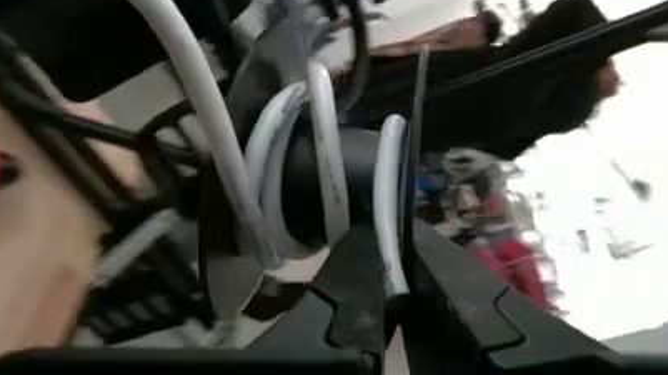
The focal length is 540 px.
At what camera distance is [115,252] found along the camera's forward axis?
84.2 centimetres

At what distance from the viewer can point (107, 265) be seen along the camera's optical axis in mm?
829

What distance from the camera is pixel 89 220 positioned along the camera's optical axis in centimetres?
82.8

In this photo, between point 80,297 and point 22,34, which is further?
point 80,297

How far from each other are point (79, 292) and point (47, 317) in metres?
0.067

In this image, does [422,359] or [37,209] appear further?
[37,209]

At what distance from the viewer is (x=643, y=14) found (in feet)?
2.168

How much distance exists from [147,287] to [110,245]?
0.448ft

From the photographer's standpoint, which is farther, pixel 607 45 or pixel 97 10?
pixel 607 45

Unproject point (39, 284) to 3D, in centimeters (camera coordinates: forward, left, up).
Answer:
(69.7, 37.9, -12.3)

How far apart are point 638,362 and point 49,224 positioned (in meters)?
0.824

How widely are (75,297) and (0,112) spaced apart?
0.895ft

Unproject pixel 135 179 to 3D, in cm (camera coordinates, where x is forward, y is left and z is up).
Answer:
(94.1, 34.6, 1.5)

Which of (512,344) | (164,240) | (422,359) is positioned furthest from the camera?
(164,240)

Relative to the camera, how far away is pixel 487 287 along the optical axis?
7.4cm

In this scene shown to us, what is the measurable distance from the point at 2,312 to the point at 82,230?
0.188 m

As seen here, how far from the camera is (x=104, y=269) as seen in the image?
2.729ft

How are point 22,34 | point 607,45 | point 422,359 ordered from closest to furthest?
point 422,359 → point 22,34 → point 607,45

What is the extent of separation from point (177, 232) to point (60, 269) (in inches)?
12.13

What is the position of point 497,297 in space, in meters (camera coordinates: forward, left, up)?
(0.071, -0.021, -0.014)

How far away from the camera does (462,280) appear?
0.077m

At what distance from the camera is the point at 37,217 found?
730mm

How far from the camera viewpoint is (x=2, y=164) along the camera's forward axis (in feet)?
2.134
